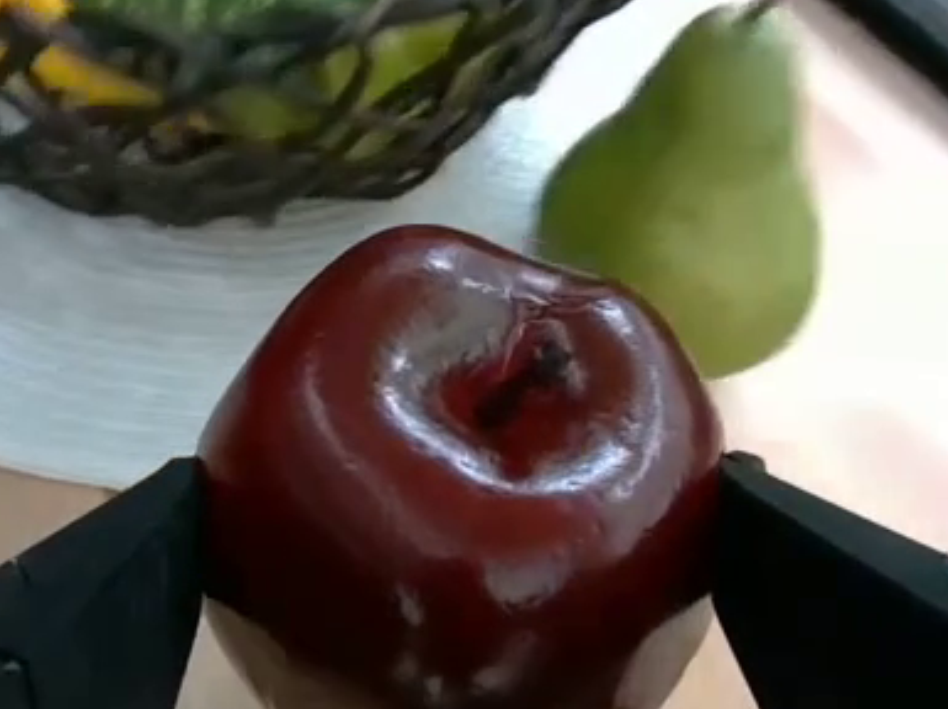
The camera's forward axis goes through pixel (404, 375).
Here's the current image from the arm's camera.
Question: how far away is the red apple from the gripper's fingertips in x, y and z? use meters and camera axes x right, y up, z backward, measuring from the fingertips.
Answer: -0.004, 0.004, 0.025

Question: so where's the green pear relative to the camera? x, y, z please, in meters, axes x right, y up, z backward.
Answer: 0.069, 0.044, -0.189

